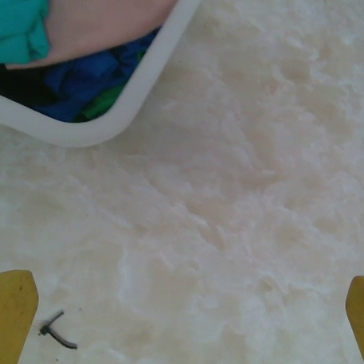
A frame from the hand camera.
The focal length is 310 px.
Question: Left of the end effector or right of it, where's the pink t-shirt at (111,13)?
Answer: Left.

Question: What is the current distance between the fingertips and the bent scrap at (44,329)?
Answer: Around 0.190 m.

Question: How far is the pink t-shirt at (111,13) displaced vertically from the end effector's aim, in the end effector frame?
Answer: Up 0.078 m.

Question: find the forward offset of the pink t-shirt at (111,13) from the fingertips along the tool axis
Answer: Around 0.184 m.

